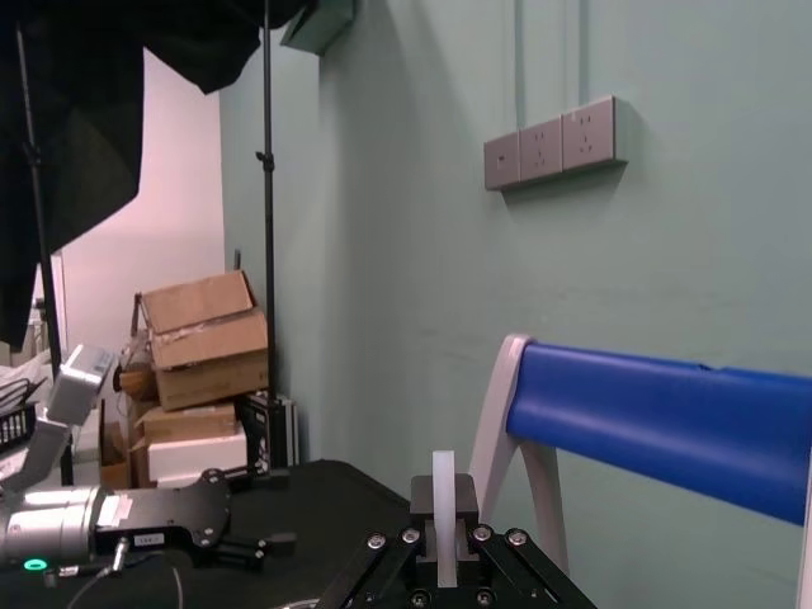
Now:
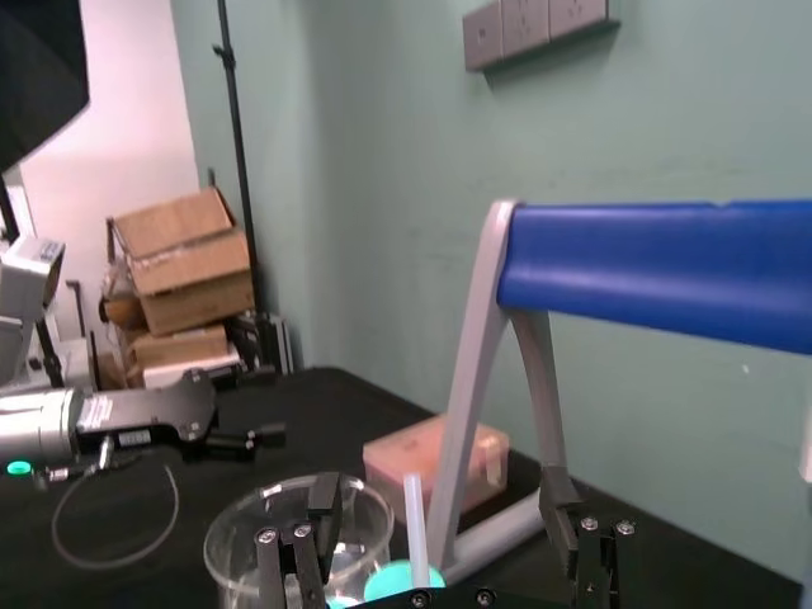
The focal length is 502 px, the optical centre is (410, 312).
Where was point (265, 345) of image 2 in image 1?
[274, 429]
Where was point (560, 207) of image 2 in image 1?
[568, 349]
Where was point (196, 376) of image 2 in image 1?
[213, 477]
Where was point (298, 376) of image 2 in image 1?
[306, 468]
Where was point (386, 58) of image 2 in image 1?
[412, 170]
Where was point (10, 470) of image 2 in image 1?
[27, 566]
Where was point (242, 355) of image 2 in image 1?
[249, 435]
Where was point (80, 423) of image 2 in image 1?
[100, 521]
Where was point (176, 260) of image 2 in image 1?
[196, 337]
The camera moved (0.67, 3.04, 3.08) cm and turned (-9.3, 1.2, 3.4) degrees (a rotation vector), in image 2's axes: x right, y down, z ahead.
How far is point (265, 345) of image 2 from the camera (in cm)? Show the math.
In image 1: (274, 429)
Lens distortion: small
With the camera's turn undone = (274, 429) rotated by (9.3, -1.2, -3.4) degrees = (271, 354)
Disparity in y = 354 - 345 = 9 px, too small to triangulate
Depth: about 132.0 cm
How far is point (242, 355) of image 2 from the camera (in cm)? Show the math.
In image 1: (249, 435)
Lens distortion: small
With the camera's turn undone = (249, 435) rotated by (9.3, -1.2, -3.4) degrees = (247, 361)
Disparity in y = 361 - 355 = 6 px, too small to triangulate
Depth: about 183.4 cm
